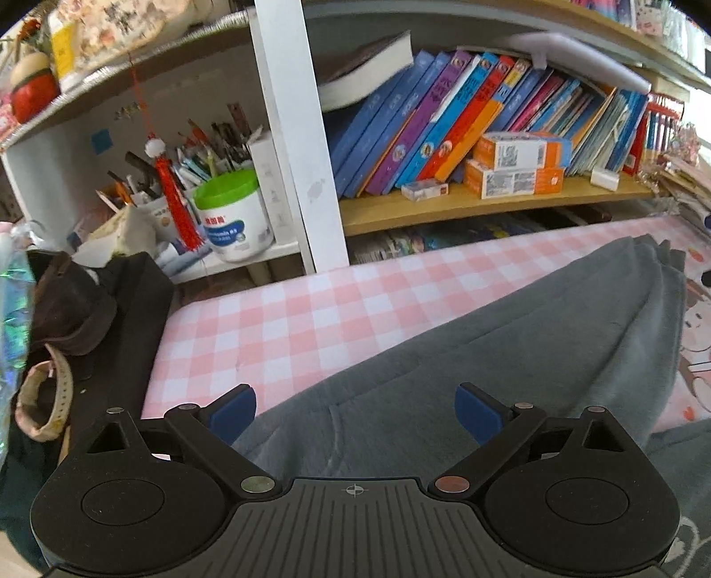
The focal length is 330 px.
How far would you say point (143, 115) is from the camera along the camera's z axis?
425 millimetres

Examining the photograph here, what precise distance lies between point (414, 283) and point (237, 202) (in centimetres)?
22.4

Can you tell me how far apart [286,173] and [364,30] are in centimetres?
29.7

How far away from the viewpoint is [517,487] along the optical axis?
55 millimetres

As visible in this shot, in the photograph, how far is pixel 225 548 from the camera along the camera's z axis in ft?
0.13

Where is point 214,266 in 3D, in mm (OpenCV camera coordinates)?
(-190, -55, 417)

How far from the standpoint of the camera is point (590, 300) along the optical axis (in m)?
0.27

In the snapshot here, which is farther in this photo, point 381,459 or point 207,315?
point 207,315

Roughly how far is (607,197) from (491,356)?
396mm

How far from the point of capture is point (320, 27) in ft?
1.29

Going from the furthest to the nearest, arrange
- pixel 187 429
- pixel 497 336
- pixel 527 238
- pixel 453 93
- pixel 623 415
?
1. pixel 527 238
2. pixel 453 93
3. pixel 497 336
4. pixel 623 415
5. pixel 187 429

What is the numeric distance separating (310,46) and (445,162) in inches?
11.84

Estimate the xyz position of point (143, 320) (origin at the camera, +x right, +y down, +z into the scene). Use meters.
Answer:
(-0.225, 0.014, 0.301)

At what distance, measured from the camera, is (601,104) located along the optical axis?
34.5 centimetres

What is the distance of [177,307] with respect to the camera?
0.38 m

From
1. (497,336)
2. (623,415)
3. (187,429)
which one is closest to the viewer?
(187,429)

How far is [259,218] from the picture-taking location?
39.0 centimetres

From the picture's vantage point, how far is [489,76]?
1.088 feet

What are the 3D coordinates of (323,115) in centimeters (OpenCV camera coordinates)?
(-4.0, -23.9, 36.4)

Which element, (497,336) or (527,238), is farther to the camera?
(527,238)

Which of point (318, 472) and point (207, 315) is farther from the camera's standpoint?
point (207, 315)

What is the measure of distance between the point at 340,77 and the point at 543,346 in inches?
12.65

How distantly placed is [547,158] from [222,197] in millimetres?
418
